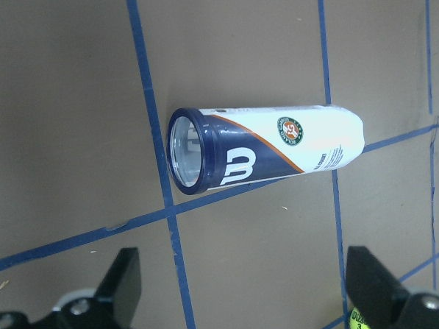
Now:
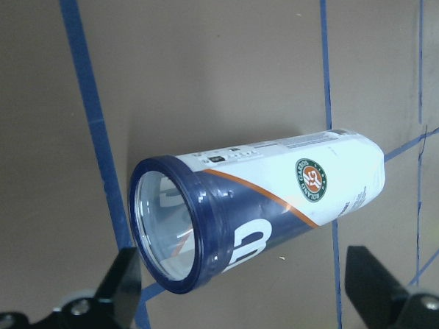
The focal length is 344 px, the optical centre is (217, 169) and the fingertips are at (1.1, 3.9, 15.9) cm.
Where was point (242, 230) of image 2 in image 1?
[232, 152]
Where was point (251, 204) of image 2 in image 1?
[239, 137]
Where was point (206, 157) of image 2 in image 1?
[215, 109]
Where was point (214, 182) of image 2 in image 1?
[216, 122]
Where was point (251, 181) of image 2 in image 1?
[241, 124]
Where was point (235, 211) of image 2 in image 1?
[228, 140]
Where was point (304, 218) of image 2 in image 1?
[282, 155]
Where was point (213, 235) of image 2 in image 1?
[212, 152]
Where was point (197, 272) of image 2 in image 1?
[200, 178]
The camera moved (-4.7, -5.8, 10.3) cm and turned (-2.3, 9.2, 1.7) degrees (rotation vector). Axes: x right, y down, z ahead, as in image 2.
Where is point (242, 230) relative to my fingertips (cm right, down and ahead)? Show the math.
Match in image 1: (232, 152)
Lens distortion: small
Corrected for the turn = (232, 152) rotated by (2.3, -9.2, -1.7) degrees = (176, 138)
Disparity in y = 138 - 230 = -92 px
Pixels from centre = 138 - 169 = -31 px
Depth = (focal length * move down - pixels from centre * move ahead) / disparity = (344 * (-5.8) - (-31) * 10.3) / (-92) = (-1995.2 - (-319.3)) / (-92) = -1675.9 / (-92) = 18.2 cm
Right of the camera = (x - centre x) * depth / focal length = (242 - 217) * 18.2 / 344 = 1.3 cm
Down from the camera = (y - centre y) * depth / focal length = (230 - 169) * 18.2 / 344 = 3.2 cm
From the fingertips = (right, down, depth) - fingertips = (1.3, 3.2, 18.2) - (1.1, 3.9, 15.9) = (0.2, -0.7, 2.3) cm
Would closing now pinch that exact spot? no
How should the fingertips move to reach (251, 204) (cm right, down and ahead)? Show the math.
Match in image 1: (239, 137)
Lens distortion: small
Corrected for the turn = (239, 137) rotated by (2.3, -9.2, -1.7) degrees = (182, 123)
Disparity in y = 123 - 204 = -81 px
Pixels from centre = 123 - 169 = -46 px
Depth = (focal length * move down - pixels from centre * move ahead) / disparity = (344 * (-5.8) - (-46) * 10.3) / (-81) = (-1995.2 - (-473.8)) / (-81) = -1521.4 / (-81) = 18.8 cm
Right of the camera = (x - centre x) * depth / focal length = (251 - 217) * 18.8 / 344 = 1.9 cm
Down from the camera = (y - centre y) * depth / focal length = (204 - 169) * 18.8 / 344 = 1.9 cm
From the fingertips = (right, down, depth) - fingertips = (1.9, 1.9, 18.8) - (1.1, 3.9, 15.9) = (0.8, -2.0, 2.9) cm
Would closing now pinch that exact spot? no
